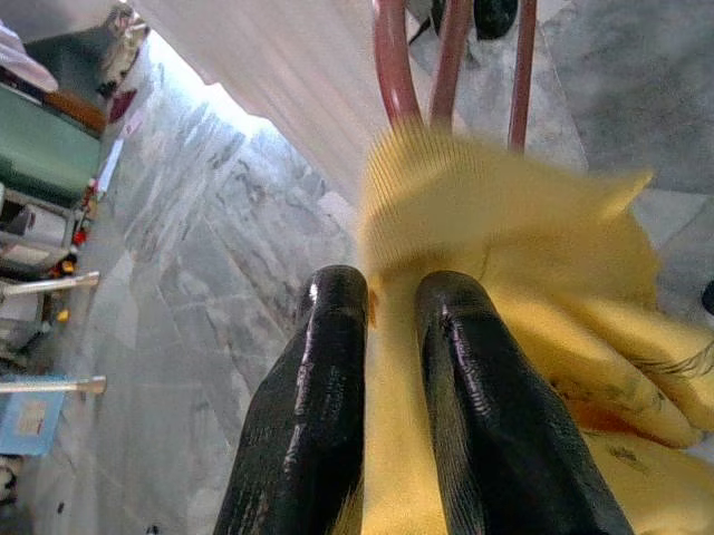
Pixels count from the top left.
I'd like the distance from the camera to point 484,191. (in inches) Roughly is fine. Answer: The depth is 4 in.
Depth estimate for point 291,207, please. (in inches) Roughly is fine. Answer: That's 51 in.
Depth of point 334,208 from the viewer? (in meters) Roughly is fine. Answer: About 1.19 m from the camera.
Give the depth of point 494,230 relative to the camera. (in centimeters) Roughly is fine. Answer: Roughly 11 cm from the viewpoint.
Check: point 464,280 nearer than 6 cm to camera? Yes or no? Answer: no
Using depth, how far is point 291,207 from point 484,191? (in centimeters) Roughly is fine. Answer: About 123 cm, straight-line.
